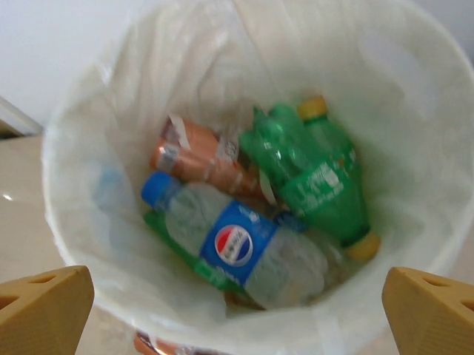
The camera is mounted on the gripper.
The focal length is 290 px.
### In an unmirrored copy of the camera image, which side of the brown-orange bottle near column 196, row 157 would the crumpled green bottle near column 311, row 177 appear on: right or left?
Right

### Explaining to a person looking back at the camera: is the crumpled green bottle near column 311, row 177 on their right or left relative to the brown-orange bottle near column 196, row 157?
Left

